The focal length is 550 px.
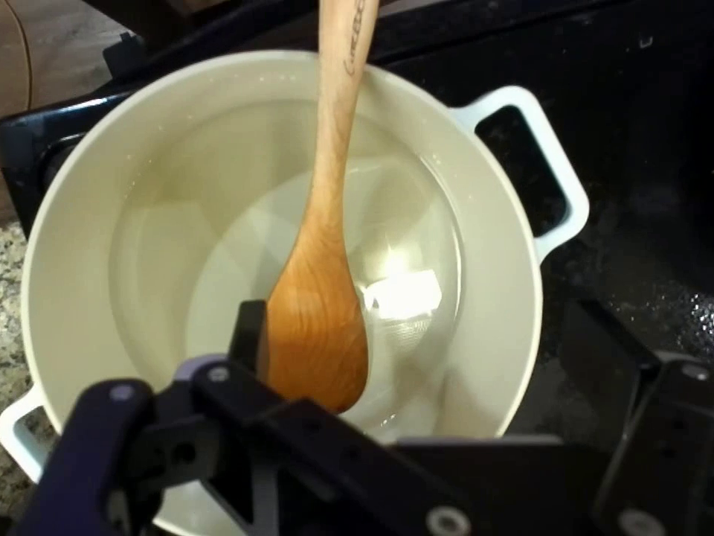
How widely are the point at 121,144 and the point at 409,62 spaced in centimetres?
19.2

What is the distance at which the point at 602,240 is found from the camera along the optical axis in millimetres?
389

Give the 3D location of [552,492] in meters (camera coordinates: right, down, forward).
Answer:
(0.030, 0.035, 0.087)

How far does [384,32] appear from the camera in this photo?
343 millimetres

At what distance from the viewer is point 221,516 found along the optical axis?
11.40 inches

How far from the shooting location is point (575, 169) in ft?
1.241

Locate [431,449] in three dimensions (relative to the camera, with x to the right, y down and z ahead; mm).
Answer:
(13, 32, 97)

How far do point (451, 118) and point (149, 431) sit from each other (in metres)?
0.192

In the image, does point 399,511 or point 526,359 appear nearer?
point 399,511

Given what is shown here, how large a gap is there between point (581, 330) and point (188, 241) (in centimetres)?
23.9

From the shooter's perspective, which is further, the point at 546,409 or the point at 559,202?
the point at 546,409

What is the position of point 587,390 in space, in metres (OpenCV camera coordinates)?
(0.061, 0.033, 0.150)

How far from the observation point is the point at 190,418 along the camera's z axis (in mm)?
110

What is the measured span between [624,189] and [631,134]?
3.6cm

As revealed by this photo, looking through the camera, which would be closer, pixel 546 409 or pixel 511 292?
pixel 511 292

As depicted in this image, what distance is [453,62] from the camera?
35.6 cm

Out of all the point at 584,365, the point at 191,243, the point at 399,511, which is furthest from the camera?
the point at 191,243

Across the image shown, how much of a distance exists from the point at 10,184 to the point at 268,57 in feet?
0.711

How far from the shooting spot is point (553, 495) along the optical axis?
0.284 feet

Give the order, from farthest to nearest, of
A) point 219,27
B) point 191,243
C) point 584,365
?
point 219,27, point 191,243, point 584,365

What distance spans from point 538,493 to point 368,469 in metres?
0.028

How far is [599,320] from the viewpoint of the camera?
0.145 m

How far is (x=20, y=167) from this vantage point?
0.335 meters
